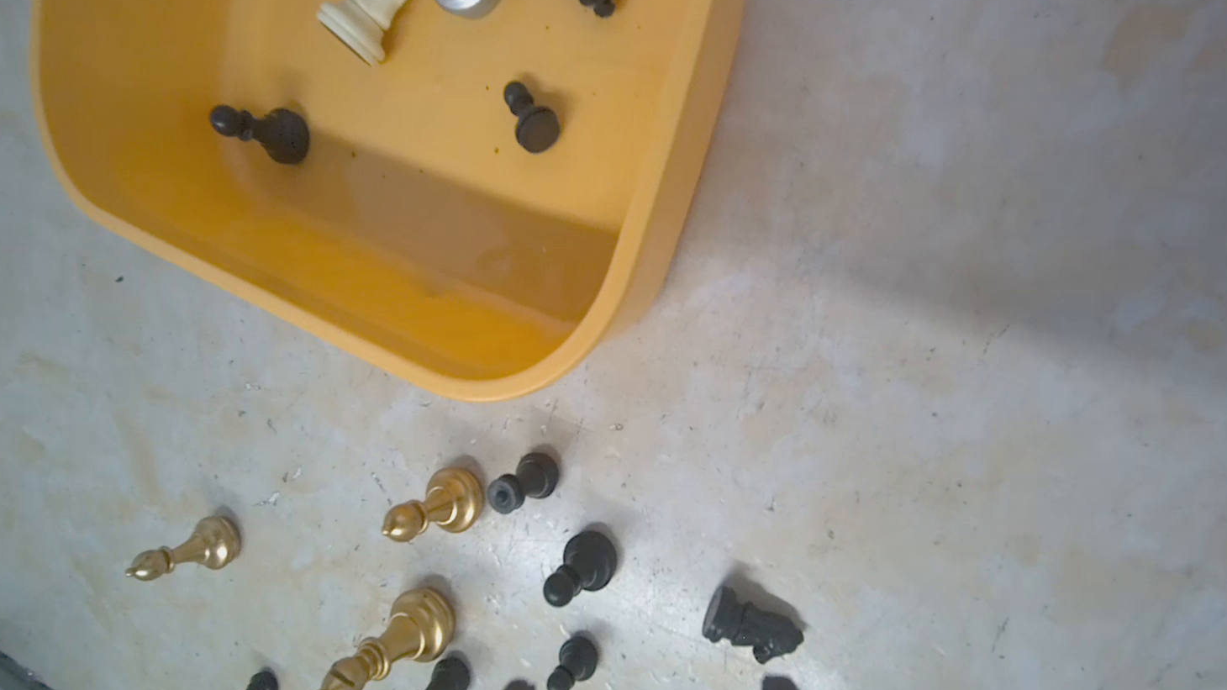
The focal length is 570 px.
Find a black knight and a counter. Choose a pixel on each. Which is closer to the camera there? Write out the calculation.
Black knight: at (755, 624), depth: about 18.9 cm
Counter: at (1076, 442), depth: about 16.1 cm
Depths: 16.1 < 18.9
Closer: counter
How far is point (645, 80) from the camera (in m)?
0.191
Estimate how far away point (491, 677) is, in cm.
24.1
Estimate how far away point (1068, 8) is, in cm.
15.2
